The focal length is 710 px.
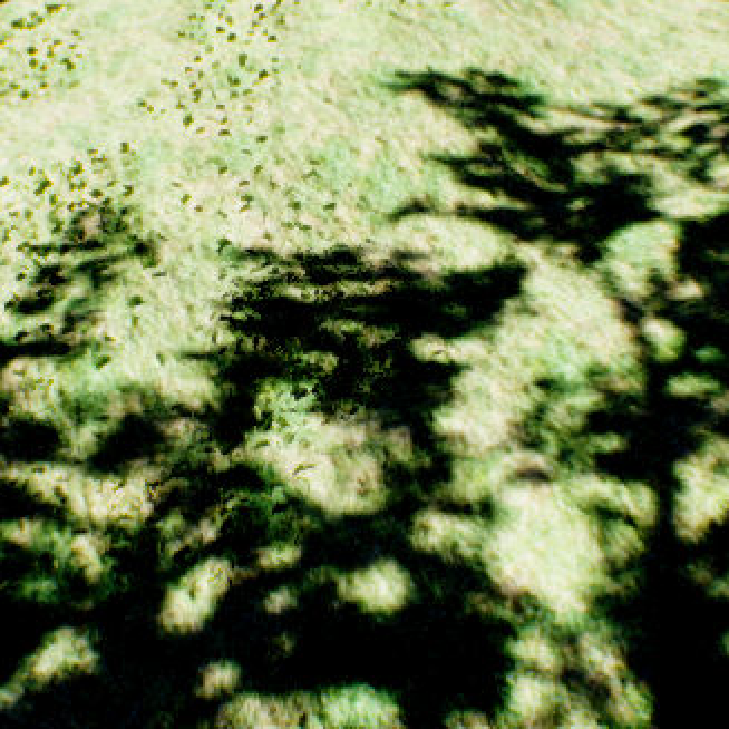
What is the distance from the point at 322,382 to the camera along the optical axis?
5.16 metres

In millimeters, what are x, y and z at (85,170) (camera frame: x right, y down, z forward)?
(-2647, -1840, 6353)

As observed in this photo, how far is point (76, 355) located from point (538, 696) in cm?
364

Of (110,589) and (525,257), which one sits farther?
(525,257)

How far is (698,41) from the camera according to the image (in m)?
7.60

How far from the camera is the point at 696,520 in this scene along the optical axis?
448cm

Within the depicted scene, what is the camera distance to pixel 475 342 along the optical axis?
5.41 metres

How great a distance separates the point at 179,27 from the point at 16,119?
2.20 meters

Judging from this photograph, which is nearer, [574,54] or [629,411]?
[629,411]

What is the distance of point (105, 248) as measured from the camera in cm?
566

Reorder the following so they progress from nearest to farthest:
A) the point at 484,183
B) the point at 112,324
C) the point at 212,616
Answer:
the point at 212,616 → the point at 112,324 → the point at 484,183

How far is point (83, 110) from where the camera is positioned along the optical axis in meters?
6.99

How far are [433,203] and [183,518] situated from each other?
3.27 m

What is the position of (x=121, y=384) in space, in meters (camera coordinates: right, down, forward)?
(-1.77, 0.13, 5.05)

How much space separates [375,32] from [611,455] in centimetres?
500

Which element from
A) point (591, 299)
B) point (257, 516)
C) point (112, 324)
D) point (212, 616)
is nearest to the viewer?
point (212, 616)

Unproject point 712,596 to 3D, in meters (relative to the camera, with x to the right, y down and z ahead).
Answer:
(1.82, 1.20, 4.17)

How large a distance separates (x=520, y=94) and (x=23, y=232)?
4.84 m

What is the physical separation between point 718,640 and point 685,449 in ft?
3.89

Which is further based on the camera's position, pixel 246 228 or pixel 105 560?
pixel 246 228

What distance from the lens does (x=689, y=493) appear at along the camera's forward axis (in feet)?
15.0

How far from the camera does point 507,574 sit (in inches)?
173

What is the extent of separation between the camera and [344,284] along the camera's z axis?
5.61 meters
